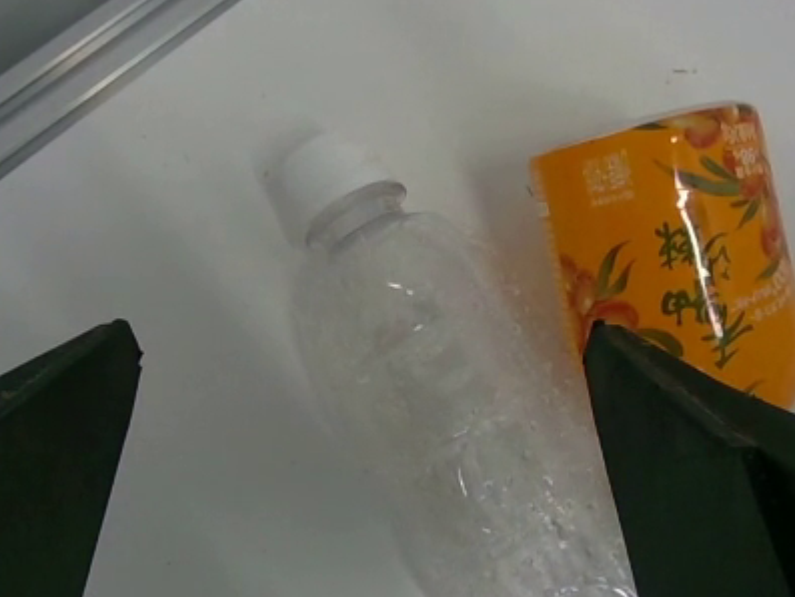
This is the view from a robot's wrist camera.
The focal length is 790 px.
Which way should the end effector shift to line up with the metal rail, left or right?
Left.
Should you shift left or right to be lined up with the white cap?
Left!
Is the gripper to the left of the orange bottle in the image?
yes
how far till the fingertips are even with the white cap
2.9 inches or so.
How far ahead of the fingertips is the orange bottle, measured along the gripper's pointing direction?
The orange bottle: 1.4 inches.
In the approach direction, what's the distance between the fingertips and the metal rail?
Roughly 6.8 inches ahead of the tips.
